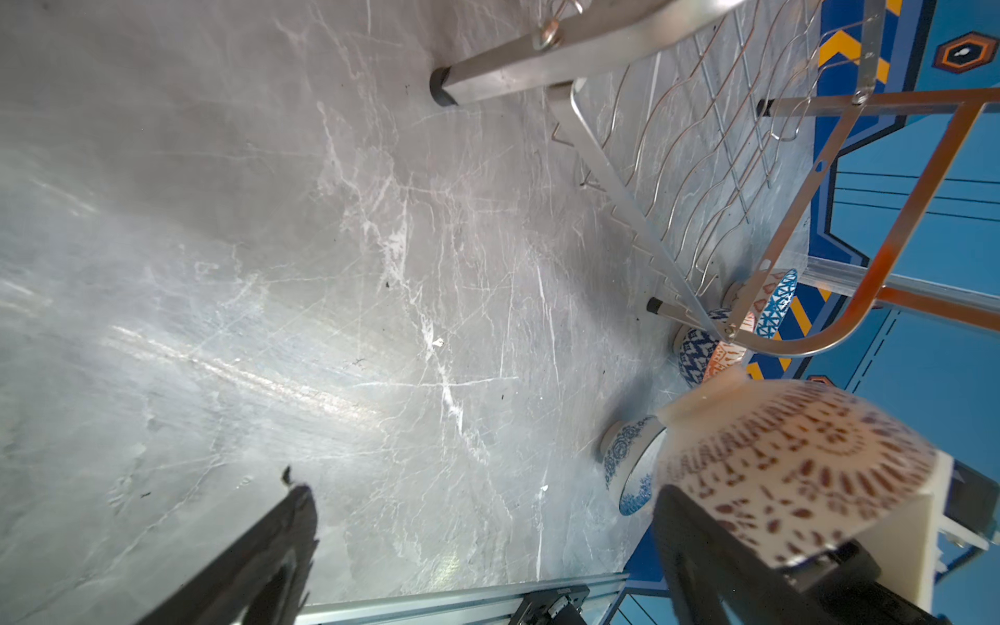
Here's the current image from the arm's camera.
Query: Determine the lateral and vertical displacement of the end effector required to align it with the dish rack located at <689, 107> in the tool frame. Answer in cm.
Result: right: 18.1, then up: 9.6
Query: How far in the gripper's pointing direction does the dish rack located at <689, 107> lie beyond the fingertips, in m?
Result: 0.283
